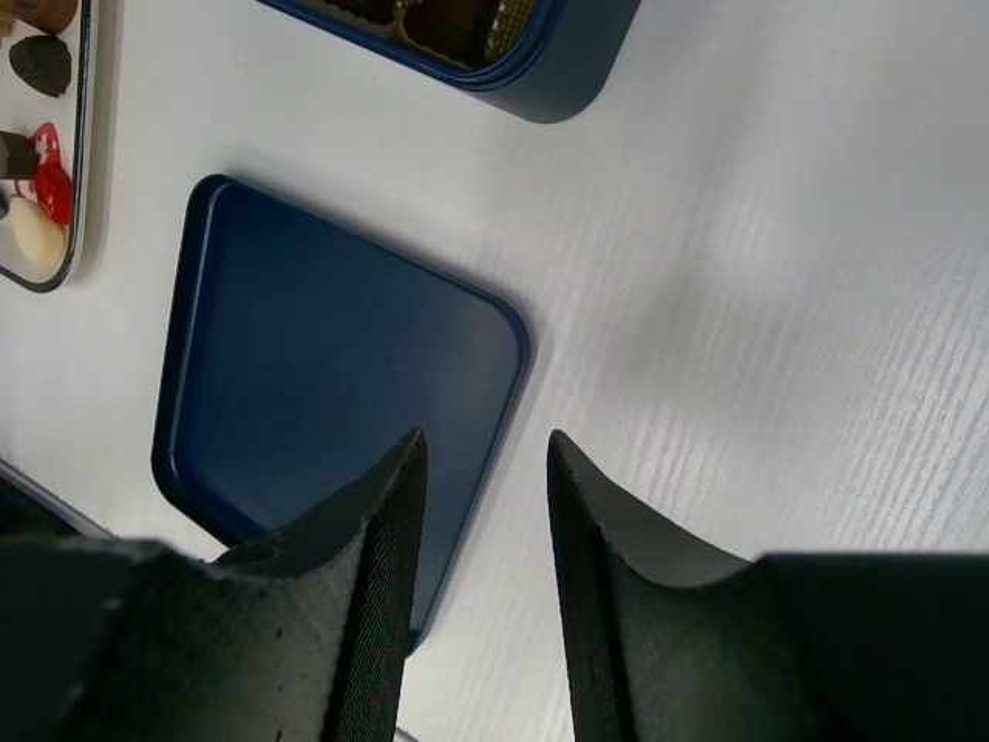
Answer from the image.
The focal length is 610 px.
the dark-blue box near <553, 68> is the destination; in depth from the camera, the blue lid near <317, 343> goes closer
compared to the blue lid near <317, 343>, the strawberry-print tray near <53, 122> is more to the left in this shot.
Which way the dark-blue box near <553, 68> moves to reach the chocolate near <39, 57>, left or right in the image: left.
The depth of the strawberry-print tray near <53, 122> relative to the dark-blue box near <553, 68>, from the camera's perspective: farther.
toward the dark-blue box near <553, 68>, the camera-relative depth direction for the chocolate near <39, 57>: closer
